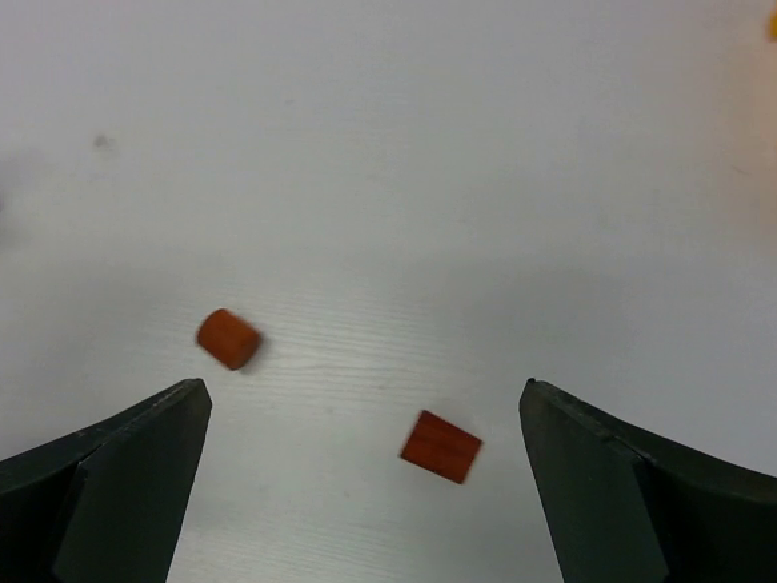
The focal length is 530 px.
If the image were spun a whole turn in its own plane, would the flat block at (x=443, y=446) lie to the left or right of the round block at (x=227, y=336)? right
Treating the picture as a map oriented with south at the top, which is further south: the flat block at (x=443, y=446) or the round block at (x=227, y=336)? the round block
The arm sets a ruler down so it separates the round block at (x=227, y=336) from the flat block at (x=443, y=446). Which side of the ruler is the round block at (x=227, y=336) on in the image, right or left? left
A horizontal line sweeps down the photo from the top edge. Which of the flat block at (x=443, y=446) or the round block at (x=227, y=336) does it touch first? the round block
